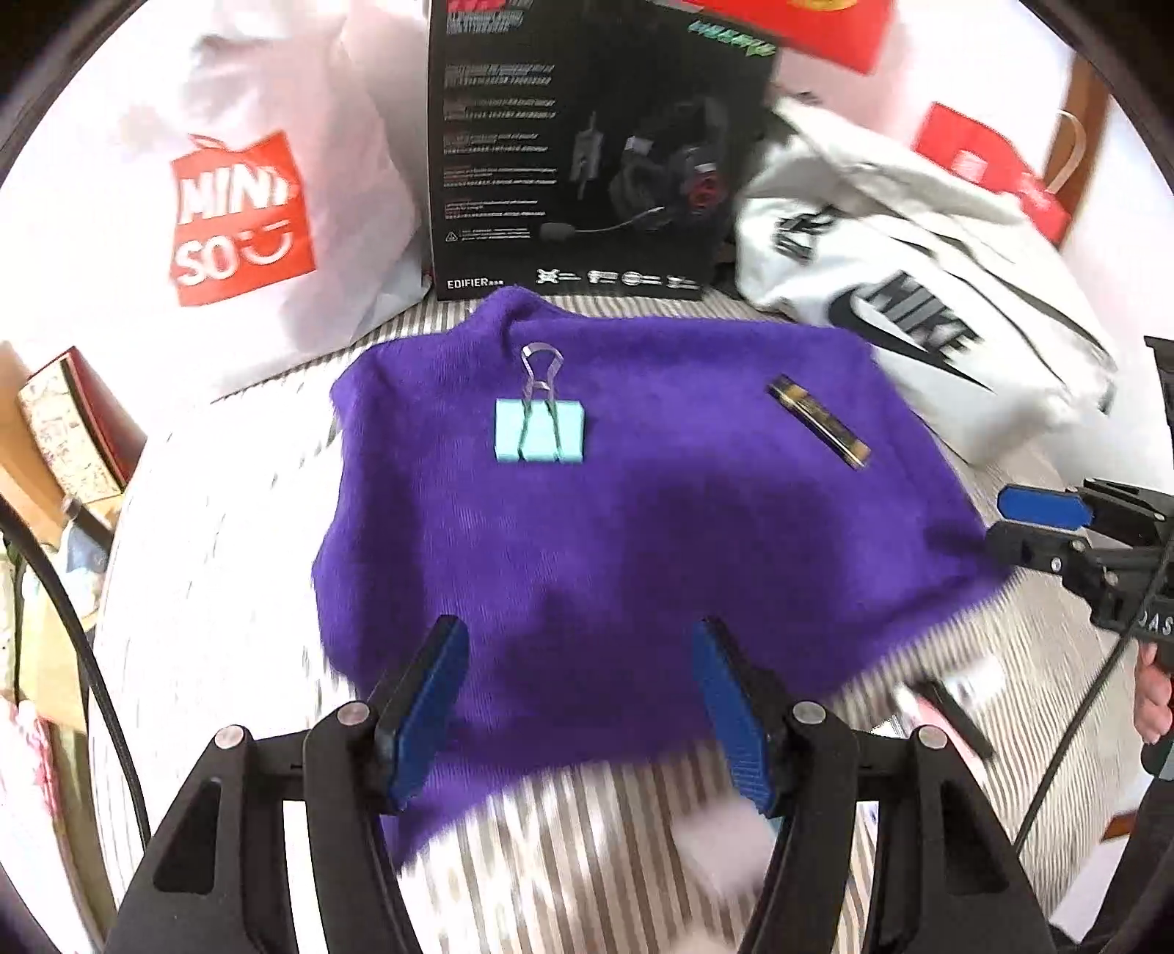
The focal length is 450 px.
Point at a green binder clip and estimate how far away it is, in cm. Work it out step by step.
Pixel: (548, 428)
Edge pixels: (497, 401), (579, 403)
Apparent size = √((579 − 497)² + (403 − 401)²) = 82 px
True size ≈ 4.0 cm
Depth = focal length × true size ÷ apparent size = 450 × 4.0 ÷ 82 = 22.0 cm
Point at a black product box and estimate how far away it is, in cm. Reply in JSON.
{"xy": [593, 133], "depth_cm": 20.2}
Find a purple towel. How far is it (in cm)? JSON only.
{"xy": [698, 505], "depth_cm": 21.7}
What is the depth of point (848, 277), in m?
0.255
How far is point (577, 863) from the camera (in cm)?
13.2
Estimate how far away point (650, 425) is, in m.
0.241
